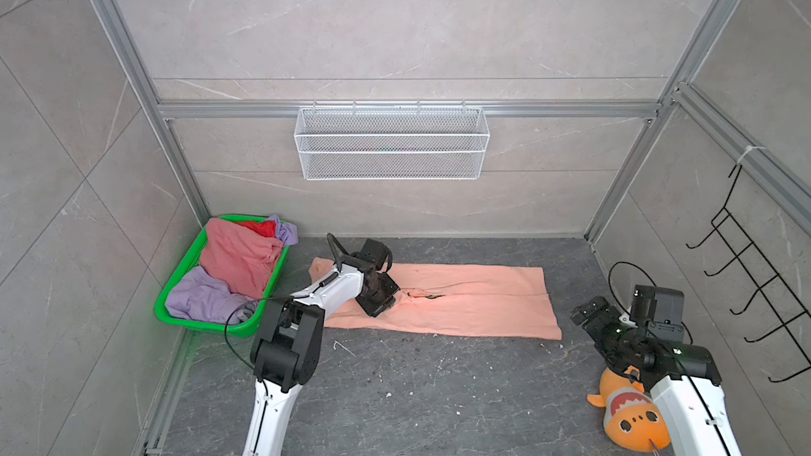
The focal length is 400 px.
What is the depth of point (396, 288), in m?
0.948
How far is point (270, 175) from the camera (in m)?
1.091
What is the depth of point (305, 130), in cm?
93.6
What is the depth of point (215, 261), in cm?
106.7
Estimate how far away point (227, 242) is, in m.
1.078
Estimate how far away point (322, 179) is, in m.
0.960
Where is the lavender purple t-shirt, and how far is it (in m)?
(201, 296), 1.003 m
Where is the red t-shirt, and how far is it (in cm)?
(265, 228), 108.2 cm
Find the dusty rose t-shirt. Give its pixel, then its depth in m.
(246, 257), 1.060 m
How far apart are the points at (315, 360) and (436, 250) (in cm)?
64.8
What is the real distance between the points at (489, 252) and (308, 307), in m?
0.728
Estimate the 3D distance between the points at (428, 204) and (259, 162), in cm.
48.9
